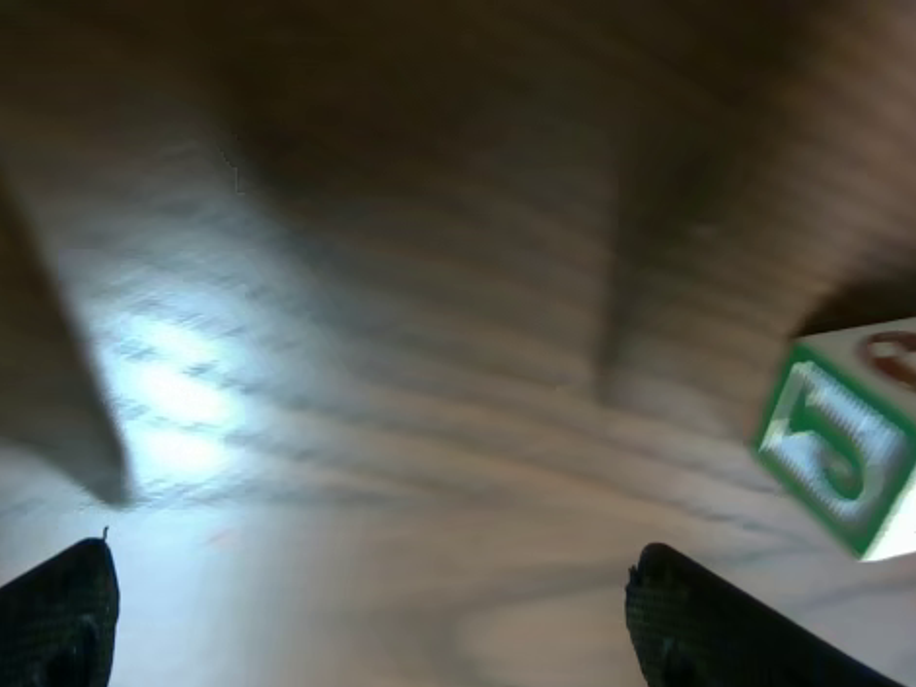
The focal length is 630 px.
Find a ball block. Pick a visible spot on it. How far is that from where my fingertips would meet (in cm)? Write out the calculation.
Where the fingertips would meet: at (369, 575), depth ~ 9.5 cm
Ball block: at (872, 438), depth ~ 10.2 cm
Forward = object depth - fingertip depth = 10.2 - 9.5 = 0.7 cm
Right of the fingertips ~ 8.2 cm
Down from the fingertips ~ -1.9 cm
Distance = sqrt(forward**2 + right**2 + down**2) = sqrt(0.7**2 + 8.2**2 + (-1.9)**2) = 8.4 cm
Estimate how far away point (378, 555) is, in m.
0.12
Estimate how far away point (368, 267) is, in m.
0.09
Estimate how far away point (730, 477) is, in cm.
13.6
